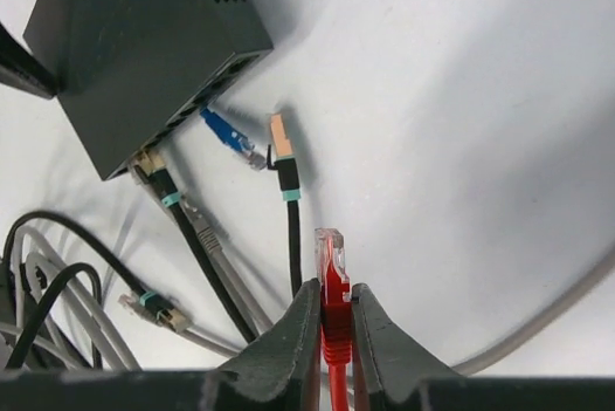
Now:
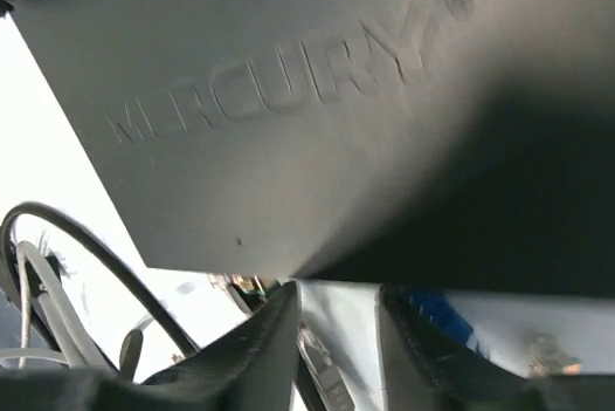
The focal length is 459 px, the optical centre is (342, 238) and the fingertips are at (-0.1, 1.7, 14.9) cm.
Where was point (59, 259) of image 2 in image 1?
[53, 259]
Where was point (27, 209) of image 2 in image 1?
[23, 217]
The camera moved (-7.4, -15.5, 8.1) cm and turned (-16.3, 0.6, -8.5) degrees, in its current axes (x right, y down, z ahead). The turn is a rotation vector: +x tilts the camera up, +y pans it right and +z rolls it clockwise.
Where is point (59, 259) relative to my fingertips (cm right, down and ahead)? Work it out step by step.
Match in image 1: (53, 259)
Lens distortion: small
With the camera's turn undone = (53, 259) rotated by (16.3, -0.6, 8.5) degrees = (44, 80)
Parallax in y = 80 - 259 = -179 px
Pixels from centre = 80 - 238 = -158 px
Depth = (focal length * move down - pixels from centre * move ahead) / parallax = (459 * (-15.5) - (-158) * 8.1) / (-179) = (-7114.5 - (-1279.8)) / (-179) = -5834.7 / (-179) = 32.6 cm
Right of the camera ~ -20.4 cm
Down from the camera ~ 1.5 cm
From the fingertips = (right, down, depth) - fingertips = (-20.4, 1.5, 32.6) - (-0.1, 1.7, 14.9) = (-20.3, -0.2, 17.7) cm
Between the fingers? no
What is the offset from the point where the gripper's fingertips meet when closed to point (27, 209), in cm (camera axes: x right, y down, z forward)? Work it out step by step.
Match in image 1: (23, 217)
Lens distortion: small
With the camera's turn undone = (23, 217) rotated by (16.3, -0.6, 8.5) degrees = (10, 28)
Parallax in y = 28 - 209 = -181 px
Pixels from centre = 28 - 238 = -210 px
Depth = (focal length * move down - pixels from centre * move ahead) / parallax = (459 * (-15.5) - (-210) * 8.1) / (-181) = (-7114.5 - (-1701)) / (-181) = -5413.5 / (-181) = 29.9 cm
Right of the camera ~ -20.8 cm
Down from the camera ~ -1.9 cm
From the fingertips = (right, down, depth) - fingertips = (-20.8, -1.9, 29.9) - (-0.1, 1.7, 14.9) = (-20.7, -3.6, 15.0) cm
Between the fingers? no
